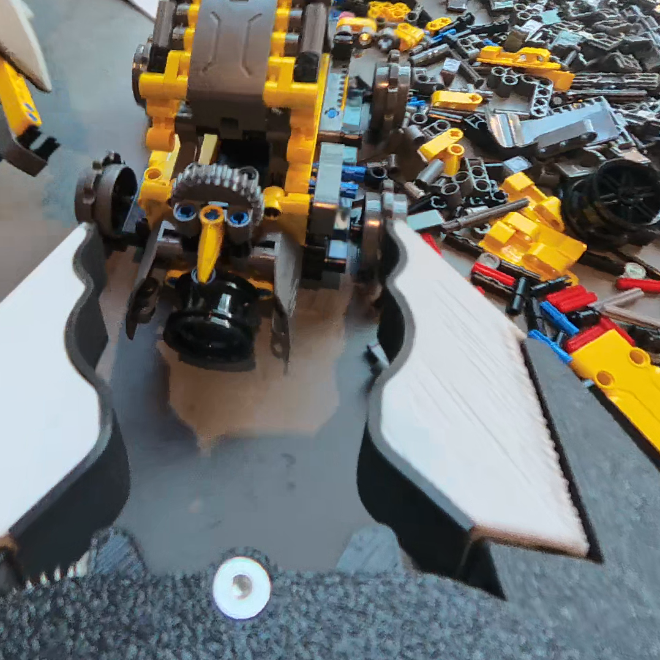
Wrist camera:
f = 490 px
Checking the spot at pixel column 267, row 291 against the spot at pixel column 599, row 532, the farther from the camera turns out to be the spot at pixel column 267, row 291.
The spot at pixel column 330, row 319 lies at roughly 201 mm from the camera.
The vector from the spot at pixel column 57, row 365 to the spot at pixel column 330, row 319 has a length of 131 mm.
The spot at pixel column 21, row 361 has a depth from the camera of 78 mm.
As the crow flies, the spot at pixel column 7, row 532 to the spot at pixel column 21, row 361 is 31 mm.
